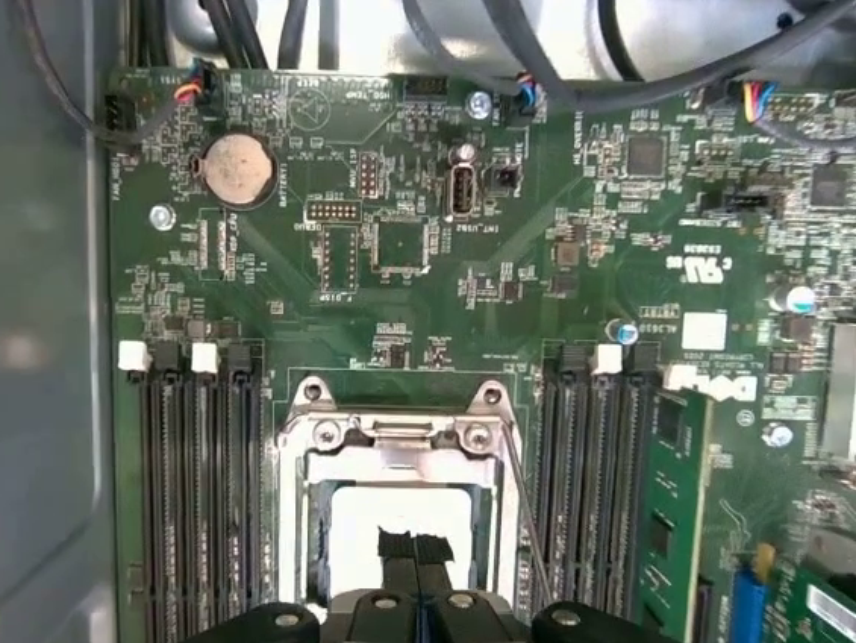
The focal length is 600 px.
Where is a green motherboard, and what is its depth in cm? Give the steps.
Position in the image: (405, 246)
Opposite edges: (121, 368), (830, 356)
Apparent span = √((830 − 121)² + (368 − 356)²) = 709 px
Real span ≈ 21.9 cm
Depth = focal length × real span / apparent span = 600 × 21.9 / 709 = 18.5 cm
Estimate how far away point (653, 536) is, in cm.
18.2
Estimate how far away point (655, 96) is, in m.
0.172
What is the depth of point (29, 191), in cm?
14.5
